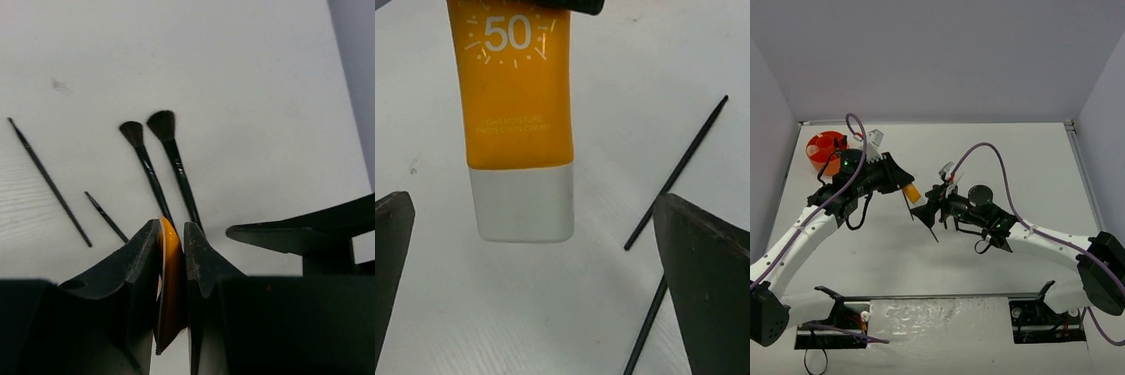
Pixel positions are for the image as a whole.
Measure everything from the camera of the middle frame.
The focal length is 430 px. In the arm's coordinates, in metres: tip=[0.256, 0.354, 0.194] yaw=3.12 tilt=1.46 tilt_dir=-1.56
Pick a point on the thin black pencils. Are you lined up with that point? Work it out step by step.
Thin black pencils: at (676, 169)
Going straight down, the gripper lands at: (530, 201)
Gap right in the picture: about 0.070 m
Gap up in the picture: about 0.111 m
Picture right, in the arm's axes = (cos(yaw), sin(yaw)) = (cos(3.12), sin(3.12)) = (-1.000, 0.022)
Picture up, in the arm's axes = (-sin(yaw), cos(yaw)) = (-0.022, -1.000)
Move = gap right * picture right + gap up * picture up = 0.070 * (-1.000, 0.022) + 0.111 * (-0.022, -1.000) = (-0.072, -0.109) m
New position = tip + move = (0.256, 0.354) + (-0.072, -0.109) = (0.184, 0.245) m
Length of the move = sqrt((-0.072)^2 + (-0.109)^2) = 0.131 m
Lined up (within 0.02 m)? 0.131 >= 0.02, so no
